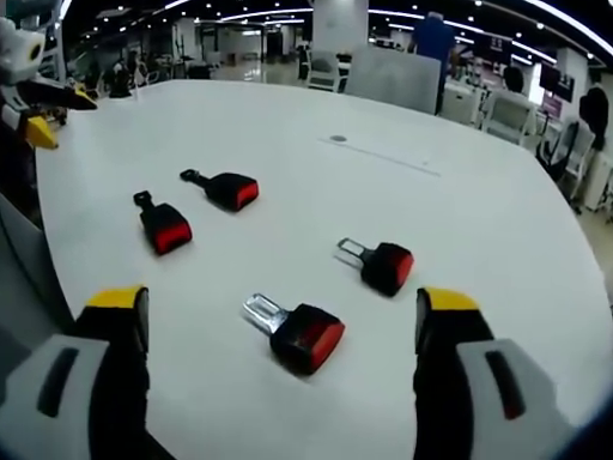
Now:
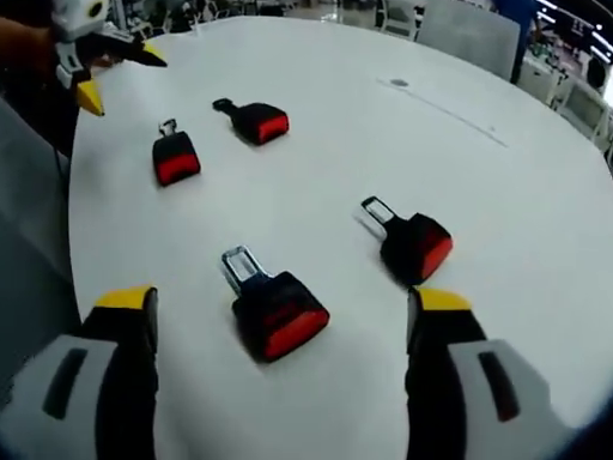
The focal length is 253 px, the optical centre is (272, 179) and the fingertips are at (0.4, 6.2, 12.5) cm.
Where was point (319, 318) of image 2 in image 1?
[339, 330]
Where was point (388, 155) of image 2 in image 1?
[345, 203]
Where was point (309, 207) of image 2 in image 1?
[296, 255]
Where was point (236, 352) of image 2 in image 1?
[281, 374]
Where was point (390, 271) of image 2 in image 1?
[374, 288]
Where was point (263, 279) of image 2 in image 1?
[285, 314]
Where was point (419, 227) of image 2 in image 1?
[385, 251]
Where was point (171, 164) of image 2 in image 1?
[167, 234]
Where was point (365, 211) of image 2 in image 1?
[341, 250]
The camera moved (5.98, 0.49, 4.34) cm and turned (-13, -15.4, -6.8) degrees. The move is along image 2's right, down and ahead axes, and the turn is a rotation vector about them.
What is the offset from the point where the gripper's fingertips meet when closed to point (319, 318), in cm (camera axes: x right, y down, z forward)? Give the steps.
In image 1: (339, 330)
Lens distortion: large, but it has little effect on this depth
With the camera's turn undone = (339, 330) rotated by (13, 15.4, 6.8) degrees = (391, 281)
Shift in x = 391 - 319 = 72 px
Pixels from centre = 391 - 272 = 119 px
Depth = (focal length * move right - pixels from centre * move ahead) / shift = (253 * 5.98 - 119 * 4.34) / 72 = (1512.94 - 516.46) / 72 = 996.48 / 72 = 13.8 cm
Right of the camera: about 2.9 cm
Down from the camera: about 8.6 cm
Offset = (right, down, depth) - fingertips = (2.9, 8.6, 13.8) - (0.4, 6.2, 12.5) = (2.5, 2.4, 1.3) cm
Between the fingers? no
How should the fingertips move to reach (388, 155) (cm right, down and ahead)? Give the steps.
In image 1: (345, 203)
Lens distortion: too large to triangulate
Estimated depth: about 27.6 cm
Right of the camera: about 13.7 cm
Down from the camera: about -2.9 cm
Offset = (right, down, depth) - fingertips = (13.7, -2.9, 27.6) - (0.4, 6.2, 12.5) = (13.3, -9.1, 15.1) cm
Between the fingers? no
